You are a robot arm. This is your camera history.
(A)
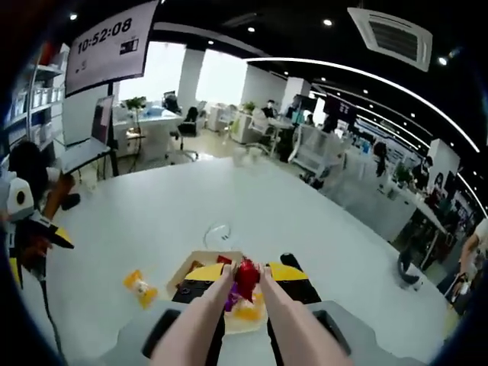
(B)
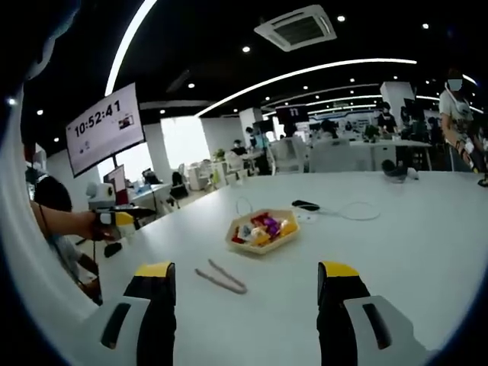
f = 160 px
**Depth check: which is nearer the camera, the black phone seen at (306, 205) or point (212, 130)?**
black phone seen at (306, 205)

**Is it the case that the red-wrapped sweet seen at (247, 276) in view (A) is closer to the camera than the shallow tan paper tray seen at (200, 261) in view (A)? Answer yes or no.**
Yes.

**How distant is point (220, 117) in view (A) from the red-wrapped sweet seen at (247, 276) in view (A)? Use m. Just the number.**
4.65

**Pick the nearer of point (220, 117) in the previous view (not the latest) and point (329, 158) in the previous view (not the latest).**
point (329, 158) in the previous view (not the latest)

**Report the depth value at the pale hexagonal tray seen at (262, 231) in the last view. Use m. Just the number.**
0.41

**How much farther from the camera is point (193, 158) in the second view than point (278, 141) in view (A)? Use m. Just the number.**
1.49

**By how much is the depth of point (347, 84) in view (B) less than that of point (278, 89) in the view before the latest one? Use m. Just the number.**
1.86

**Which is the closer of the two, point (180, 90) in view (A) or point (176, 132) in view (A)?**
point (176, 132) in view (A)

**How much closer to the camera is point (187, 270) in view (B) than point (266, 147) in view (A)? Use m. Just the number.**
3.54

